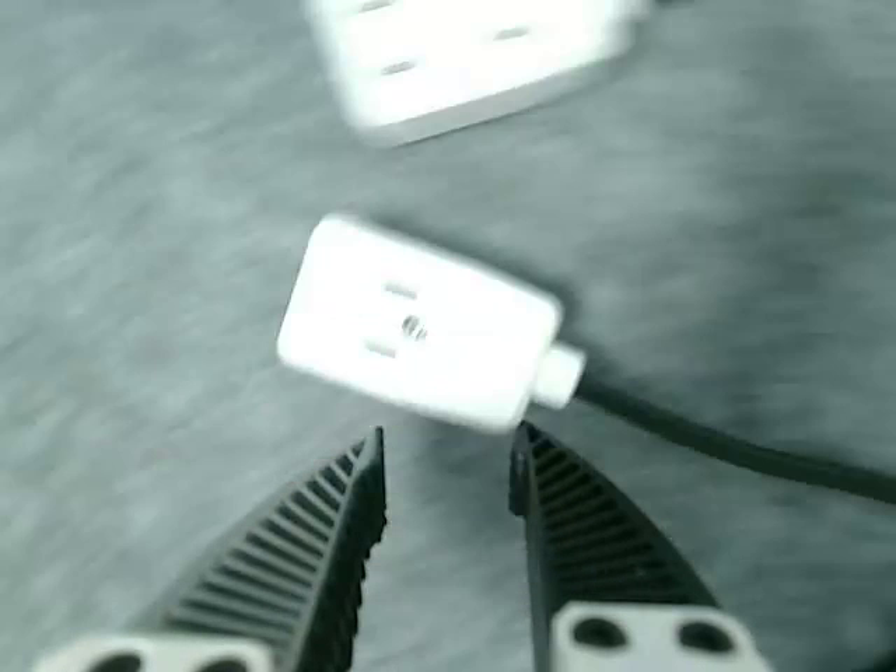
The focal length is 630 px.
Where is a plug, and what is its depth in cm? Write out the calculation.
Position in the image: (394, 318)
Edge pixels: (297, 283), (577, 382)
Size in pixels = sqrt((577 - 297)**2 + (382 - 283)**2) = 297 px
True size ~ 5.6 cm
Depth = focal length * true size / size in pixels = 630 * 5.6 / 297 = 11.9 cm
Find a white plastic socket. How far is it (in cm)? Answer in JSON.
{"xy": [422, 69], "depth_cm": 11.5}
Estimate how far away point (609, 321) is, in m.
0.131
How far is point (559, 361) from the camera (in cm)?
12.0
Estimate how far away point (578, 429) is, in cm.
13.3
